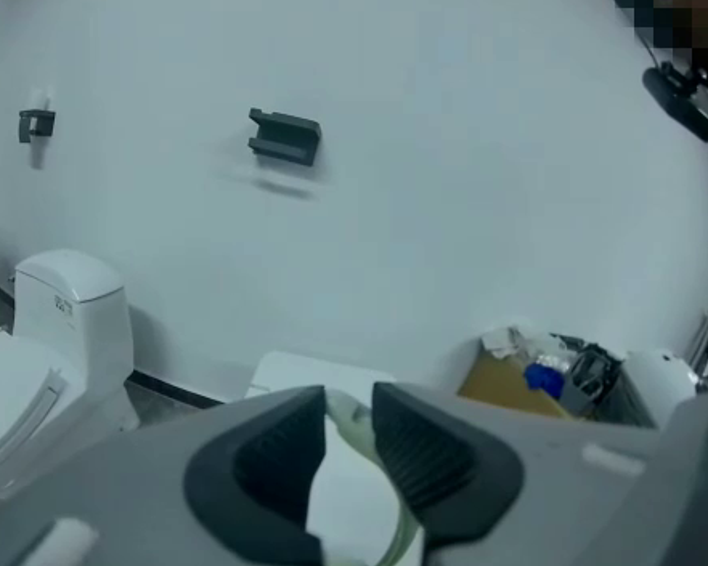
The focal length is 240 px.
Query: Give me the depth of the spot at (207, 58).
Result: about 18.2 inches
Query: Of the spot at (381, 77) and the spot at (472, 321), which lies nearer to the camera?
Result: the spot at (381, 77)
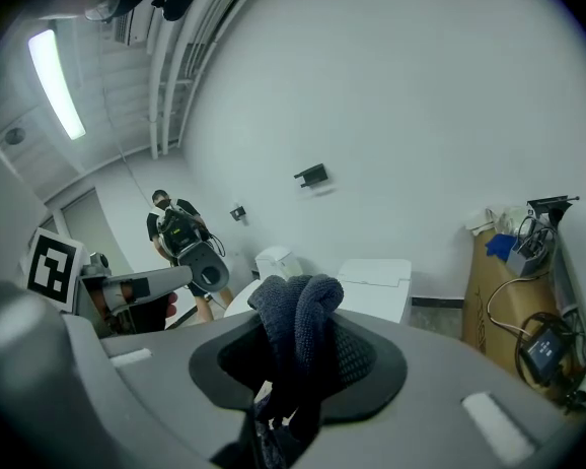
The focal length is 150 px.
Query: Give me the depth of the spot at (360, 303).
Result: about 25.1 inches
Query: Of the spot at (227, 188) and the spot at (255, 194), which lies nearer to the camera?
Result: the spot at (255, 194)
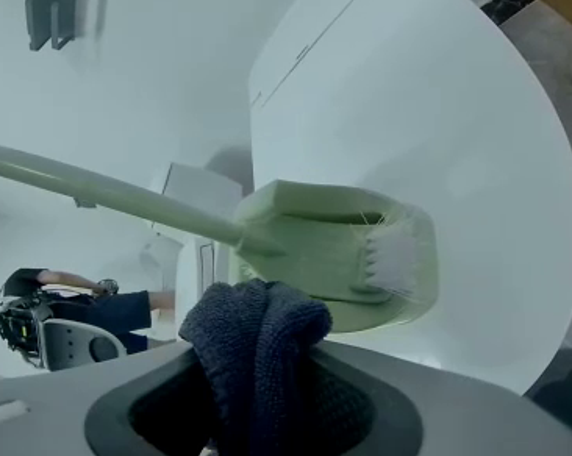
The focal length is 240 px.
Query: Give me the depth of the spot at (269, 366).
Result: about 3.0 inches
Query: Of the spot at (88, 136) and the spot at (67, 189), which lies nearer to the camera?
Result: the spot at (67, 189)
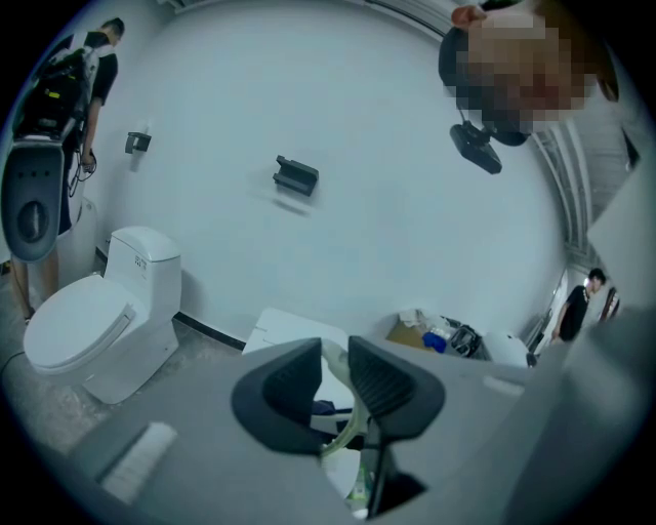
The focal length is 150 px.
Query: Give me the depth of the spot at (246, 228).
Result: about 26.4 inches
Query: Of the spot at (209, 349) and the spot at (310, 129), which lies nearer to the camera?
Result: the spot at (310, 129)
